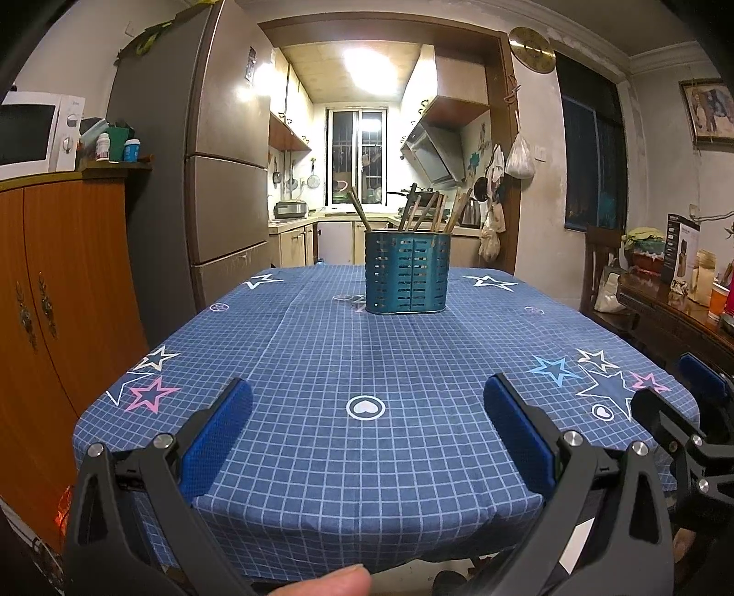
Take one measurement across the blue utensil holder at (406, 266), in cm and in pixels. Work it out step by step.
Real size ≈ 14.2 cm
Edge pixels: (365, 271), (447, 273)
Size in pixels = √((447 - 365)² + (273 - 271)²) = 82 px
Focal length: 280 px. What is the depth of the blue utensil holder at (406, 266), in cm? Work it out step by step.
Depth = focal length × real size / size in pixels = 280 × 14.2 / 82 = 48.5 cm
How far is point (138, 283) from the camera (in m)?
0.770
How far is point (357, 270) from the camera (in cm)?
79.7
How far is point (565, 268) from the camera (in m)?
1.450
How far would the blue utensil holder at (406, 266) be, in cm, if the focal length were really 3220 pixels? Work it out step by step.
Depth = focal length × real size / size in pixels = 3220 × 14.2 / 82 = 557.6 cm
